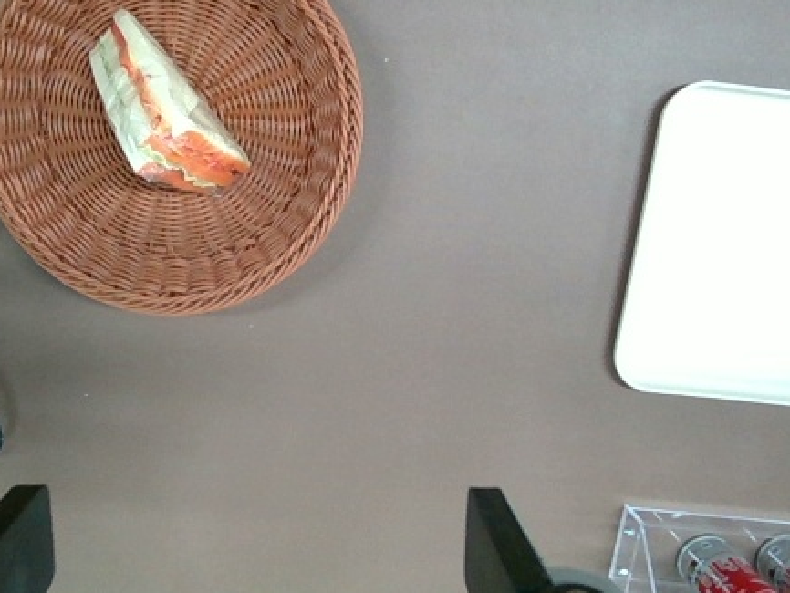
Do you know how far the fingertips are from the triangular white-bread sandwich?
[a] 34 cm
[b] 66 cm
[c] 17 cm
[a] 34 cm
